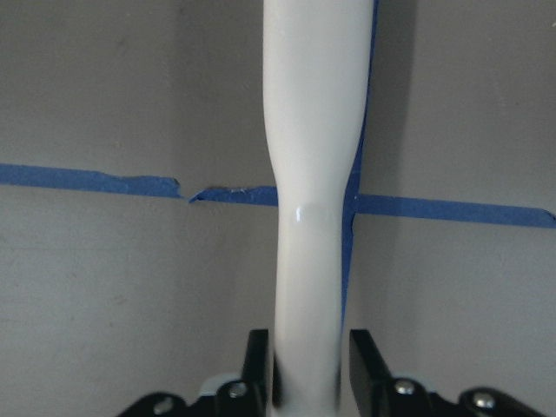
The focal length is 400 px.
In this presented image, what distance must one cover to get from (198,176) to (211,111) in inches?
1.25

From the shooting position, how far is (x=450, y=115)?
0.647 feet

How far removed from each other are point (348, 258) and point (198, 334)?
0.284 ft

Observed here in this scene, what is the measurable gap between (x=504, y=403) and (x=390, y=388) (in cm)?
2.8

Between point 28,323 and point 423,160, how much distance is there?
21.5 cm

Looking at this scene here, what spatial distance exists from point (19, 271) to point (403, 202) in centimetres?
19.5

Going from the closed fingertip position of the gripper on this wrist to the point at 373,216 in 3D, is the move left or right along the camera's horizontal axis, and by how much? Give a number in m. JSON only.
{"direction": "right", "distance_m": 0.035}

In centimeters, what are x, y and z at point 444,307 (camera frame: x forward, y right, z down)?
(21.1, 8.6, 5.1)

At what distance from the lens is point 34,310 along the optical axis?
0.203 meters

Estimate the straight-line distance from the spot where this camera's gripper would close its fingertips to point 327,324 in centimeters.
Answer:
2.7

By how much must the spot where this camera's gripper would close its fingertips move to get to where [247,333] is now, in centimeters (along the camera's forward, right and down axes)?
(4.9, -2.9, 0.6)

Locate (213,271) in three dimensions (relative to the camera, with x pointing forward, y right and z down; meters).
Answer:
(0.204, -0.033, 0.031)

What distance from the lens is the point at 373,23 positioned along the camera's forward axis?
0.189 metres

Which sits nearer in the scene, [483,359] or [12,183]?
[12,183]

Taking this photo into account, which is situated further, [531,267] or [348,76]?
[531,267]

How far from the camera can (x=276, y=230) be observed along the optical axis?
0.202 metres

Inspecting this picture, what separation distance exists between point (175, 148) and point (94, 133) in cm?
3.9

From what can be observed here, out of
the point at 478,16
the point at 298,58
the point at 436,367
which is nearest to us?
the point at 298,58

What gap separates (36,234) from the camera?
198 millimetres

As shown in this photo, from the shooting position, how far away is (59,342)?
0.206 meters

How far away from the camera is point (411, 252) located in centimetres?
20.6

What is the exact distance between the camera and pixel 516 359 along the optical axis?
0.711ft

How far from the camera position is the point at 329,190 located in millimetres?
144

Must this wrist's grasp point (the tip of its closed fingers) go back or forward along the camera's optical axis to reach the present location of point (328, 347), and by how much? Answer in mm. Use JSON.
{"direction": "back", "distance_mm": 20}

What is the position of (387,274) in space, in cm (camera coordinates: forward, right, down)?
(20.7, 5.6, 3.3)

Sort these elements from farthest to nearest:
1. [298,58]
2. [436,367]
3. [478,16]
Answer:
[436,367] > [478,16] > [298,58]

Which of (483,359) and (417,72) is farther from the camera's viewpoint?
(483,359)
